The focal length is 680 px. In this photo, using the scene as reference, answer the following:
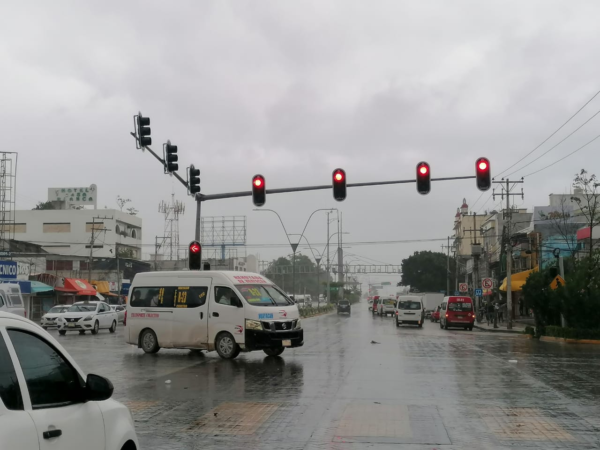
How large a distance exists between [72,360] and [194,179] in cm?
1855

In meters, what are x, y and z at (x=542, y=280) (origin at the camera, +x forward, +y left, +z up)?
(31.00, -11.09, -2.54)

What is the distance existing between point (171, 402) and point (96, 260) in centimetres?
7028

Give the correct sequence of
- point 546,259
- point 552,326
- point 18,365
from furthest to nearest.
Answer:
point 546,259, point 552,326, point 18,365

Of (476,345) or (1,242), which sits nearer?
(476,345)

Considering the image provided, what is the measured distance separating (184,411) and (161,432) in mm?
1571

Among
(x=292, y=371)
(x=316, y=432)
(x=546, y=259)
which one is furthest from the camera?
(x=546, y=259)

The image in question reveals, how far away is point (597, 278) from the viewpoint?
28703 mm

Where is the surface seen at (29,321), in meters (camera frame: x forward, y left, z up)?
(4.14, 1.65, -0.59)

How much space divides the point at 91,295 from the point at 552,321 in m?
44.4

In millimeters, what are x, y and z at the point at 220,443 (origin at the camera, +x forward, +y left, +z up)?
(7965, 933, -2564)

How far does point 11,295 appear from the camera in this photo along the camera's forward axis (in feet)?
91.3

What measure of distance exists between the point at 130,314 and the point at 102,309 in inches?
601

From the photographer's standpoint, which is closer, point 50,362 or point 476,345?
point 50,362

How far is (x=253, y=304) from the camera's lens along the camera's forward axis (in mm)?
18000

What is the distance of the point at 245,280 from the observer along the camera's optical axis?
1894 centimetres

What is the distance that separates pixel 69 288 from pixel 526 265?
134 feet

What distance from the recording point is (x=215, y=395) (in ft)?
38.2

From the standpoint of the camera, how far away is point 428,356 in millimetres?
19500

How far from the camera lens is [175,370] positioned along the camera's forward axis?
1580 cm

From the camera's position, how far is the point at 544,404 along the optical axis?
1077 cm

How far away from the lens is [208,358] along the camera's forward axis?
61.0 ft
